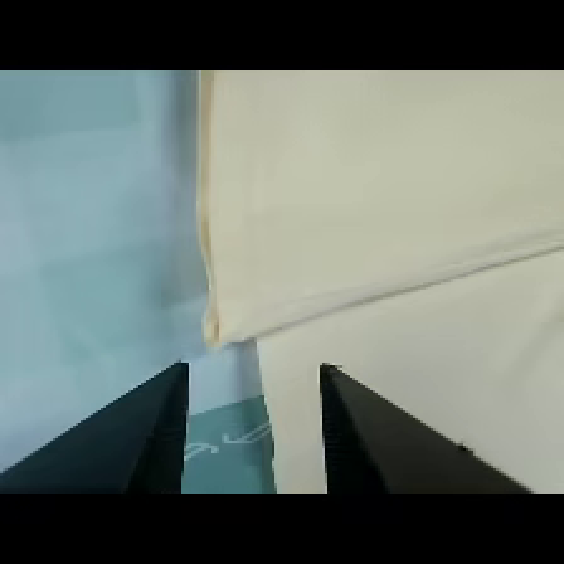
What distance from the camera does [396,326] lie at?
26.0cm

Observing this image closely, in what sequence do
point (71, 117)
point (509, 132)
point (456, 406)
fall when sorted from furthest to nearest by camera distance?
1. point (456, 406)
2. point (509, 132)
3. point (71, 117)

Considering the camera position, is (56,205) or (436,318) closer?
(56,205)

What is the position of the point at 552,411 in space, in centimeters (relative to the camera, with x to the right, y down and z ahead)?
(15.8, 6.6, 33.0)

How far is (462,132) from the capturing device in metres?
0.226

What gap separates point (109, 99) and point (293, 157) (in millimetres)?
64

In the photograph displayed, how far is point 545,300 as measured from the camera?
11.26 inches

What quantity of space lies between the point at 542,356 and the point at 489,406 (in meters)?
0.037

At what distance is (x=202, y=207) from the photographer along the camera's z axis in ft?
0.672

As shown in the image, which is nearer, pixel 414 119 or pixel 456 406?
pixel 414 119

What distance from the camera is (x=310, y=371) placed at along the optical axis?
0.255 metres

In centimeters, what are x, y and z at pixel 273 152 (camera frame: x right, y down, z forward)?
(0.4, -4.7, 20.4)

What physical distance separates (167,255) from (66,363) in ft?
0.175

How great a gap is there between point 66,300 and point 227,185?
6.7cm

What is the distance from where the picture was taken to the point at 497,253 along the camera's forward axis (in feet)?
0.856

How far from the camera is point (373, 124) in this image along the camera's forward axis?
0.212 meters

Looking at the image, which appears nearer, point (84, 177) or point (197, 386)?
point (84, 177)

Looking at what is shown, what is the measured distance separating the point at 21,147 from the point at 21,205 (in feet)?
0.058

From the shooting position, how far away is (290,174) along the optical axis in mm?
210

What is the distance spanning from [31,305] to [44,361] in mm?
22

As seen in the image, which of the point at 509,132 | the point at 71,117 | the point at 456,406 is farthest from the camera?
the point at 456,406

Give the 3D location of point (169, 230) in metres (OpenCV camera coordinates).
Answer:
(-0.031, -0.021, 0.204)

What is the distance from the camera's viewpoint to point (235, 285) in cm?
22.3
